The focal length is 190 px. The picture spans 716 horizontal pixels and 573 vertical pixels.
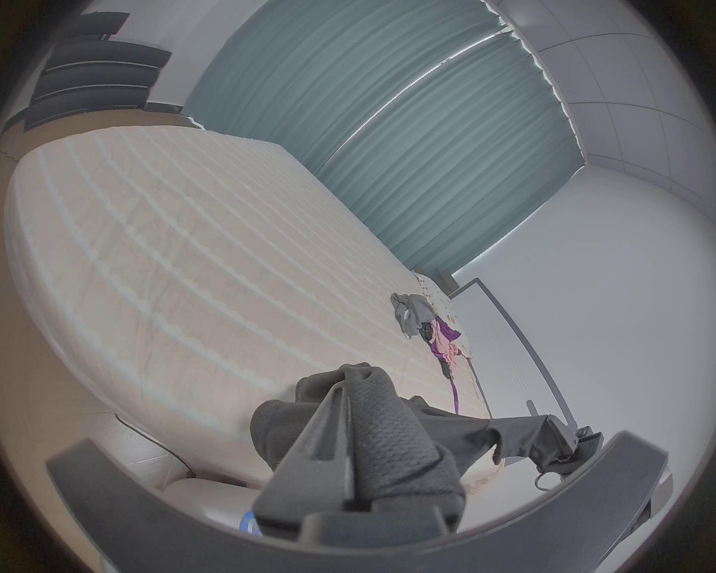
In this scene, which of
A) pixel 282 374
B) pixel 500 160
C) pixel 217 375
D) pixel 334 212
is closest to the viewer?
pixel 217 375

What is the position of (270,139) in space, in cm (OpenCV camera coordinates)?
(-75.3, -127.8, 134.2)

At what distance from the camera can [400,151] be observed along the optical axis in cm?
138.6

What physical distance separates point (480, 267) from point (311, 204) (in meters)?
1.742

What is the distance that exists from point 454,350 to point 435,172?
1449 mm

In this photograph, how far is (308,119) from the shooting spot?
1252 mm

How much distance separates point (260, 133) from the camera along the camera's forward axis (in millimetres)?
1305

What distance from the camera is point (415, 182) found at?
1527 millimetres

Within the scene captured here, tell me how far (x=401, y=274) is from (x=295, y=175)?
90.4cm

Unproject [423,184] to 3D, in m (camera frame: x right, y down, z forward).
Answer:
(0.576, -0.895, 1.531)

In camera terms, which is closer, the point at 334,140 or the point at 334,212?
the point at 334,212

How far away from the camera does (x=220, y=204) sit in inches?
14.66

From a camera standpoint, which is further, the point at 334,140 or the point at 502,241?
the point at 502,241

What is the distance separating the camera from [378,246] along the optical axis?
1.326 metres

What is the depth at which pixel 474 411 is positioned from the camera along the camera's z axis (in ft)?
2.626

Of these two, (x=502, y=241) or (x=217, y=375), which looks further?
(x=502, y=241)

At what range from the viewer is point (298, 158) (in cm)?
143.9

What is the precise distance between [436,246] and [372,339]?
5.334 feet

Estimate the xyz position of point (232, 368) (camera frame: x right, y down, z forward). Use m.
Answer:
(-0.168, 0.110, 0.219)

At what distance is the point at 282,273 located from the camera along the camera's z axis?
41.3cm

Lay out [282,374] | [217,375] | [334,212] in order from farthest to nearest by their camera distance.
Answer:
[334,212], [282,374], [217,375]

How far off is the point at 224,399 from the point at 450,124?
2.041 m

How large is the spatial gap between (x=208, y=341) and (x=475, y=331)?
1.639 metres
